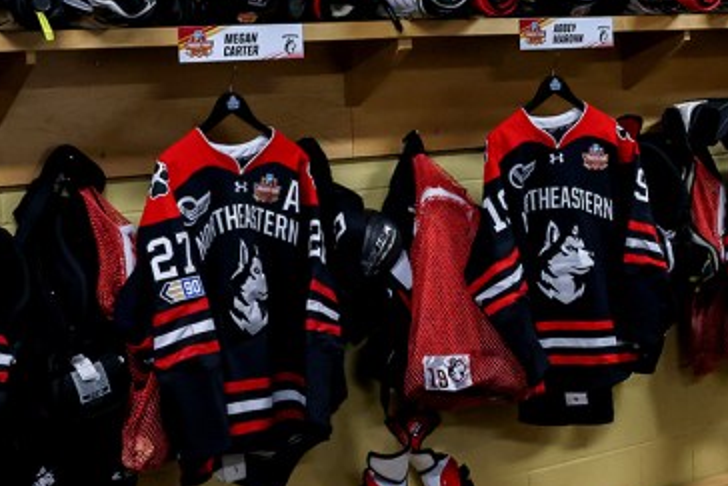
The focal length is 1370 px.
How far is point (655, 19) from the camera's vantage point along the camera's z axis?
3.01m

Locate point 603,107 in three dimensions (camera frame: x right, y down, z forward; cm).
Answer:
(59, -33, 332)

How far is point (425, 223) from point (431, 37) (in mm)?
389

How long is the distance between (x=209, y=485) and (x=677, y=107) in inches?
56.1

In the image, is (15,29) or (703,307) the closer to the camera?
(15,29)

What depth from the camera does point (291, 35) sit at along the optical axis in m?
2.57

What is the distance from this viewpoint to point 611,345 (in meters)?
2.99

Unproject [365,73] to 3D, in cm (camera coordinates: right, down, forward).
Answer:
(0, -37, 294)

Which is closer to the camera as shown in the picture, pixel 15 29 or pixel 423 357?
pixel 15 29

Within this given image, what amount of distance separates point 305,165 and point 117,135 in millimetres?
379

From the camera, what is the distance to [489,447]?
127 inches

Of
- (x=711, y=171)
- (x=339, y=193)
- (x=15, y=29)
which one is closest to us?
(x=15, y=29)

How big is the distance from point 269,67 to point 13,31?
0.66 m

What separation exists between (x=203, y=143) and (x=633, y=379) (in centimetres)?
135

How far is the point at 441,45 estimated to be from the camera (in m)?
3.08

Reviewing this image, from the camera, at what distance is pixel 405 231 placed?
113 inches

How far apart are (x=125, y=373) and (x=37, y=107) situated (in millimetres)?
551

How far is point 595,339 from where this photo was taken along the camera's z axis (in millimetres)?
2984

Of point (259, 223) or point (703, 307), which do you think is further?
point (703, 307)

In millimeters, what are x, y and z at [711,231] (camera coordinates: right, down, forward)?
(832, -28, 3242)

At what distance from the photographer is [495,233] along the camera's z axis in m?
2.87

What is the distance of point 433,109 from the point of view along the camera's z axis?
3084 millimetres

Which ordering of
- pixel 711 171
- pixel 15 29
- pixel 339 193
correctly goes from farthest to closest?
pixel 711 171
pixel 339 193
pixel 15 29
